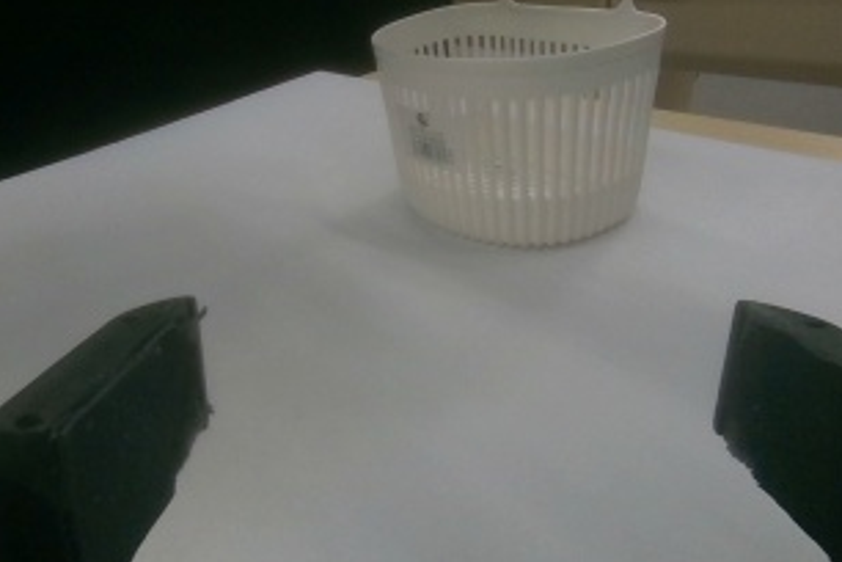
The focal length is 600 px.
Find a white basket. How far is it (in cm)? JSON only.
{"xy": [515, 81], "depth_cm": 27.2}
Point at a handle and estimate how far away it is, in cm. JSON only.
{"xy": [628, 4], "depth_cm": 32.2}
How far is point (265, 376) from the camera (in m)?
0.261
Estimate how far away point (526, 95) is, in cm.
27.6
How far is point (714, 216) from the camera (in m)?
0.333
